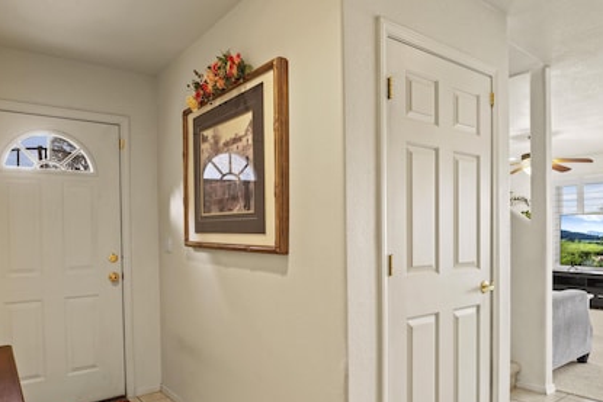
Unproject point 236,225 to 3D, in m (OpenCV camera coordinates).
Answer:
(-0.36, 0.14, 2.42)

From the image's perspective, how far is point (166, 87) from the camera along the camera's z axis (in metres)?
3.41

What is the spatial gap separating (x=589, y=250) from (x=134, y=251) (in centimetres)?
707

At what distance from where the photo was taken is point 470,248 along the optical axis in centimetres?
234

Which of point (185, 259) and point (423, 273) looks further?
point (185, 259)

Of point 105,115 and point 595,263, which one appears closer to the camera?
point 105,115

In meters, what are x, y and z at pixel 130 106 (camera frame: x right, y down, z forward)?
(-1.31, -0.71, 3.47)

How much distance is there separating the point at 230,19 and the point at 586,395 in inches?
143

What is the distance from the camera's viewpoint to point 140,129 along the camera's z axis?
3498mm

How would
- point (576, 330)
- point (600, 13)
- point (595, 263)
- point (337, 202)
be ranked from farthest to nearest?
point (595, 263) → point (576, 330) → point (600, 13) → point (337, 202)

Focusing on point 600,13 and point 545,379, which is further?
point 545,379

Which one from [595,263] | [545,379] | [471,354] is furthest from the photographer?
[595,263]

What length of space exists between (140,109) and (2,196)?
1.15 metres

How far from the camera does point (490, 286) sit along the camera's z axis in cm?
241

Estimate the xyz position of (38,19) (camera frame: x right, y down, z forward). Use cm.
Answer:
(-150, -103, 263)

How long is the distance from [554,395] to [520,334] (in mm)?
493

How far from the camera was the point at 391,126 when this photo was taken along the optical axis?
201 cm

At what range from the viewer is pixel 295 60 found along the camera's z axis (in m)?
2.09

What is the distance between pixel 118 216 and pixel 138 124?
738 millimetres

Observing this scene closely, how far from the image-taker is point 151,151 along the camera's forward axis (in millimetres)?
3529

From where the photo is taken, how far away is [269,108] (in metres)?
2.21

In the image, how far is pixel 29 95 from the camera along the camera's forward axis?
306 centimetres

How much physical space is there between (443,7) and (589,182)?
6.55m
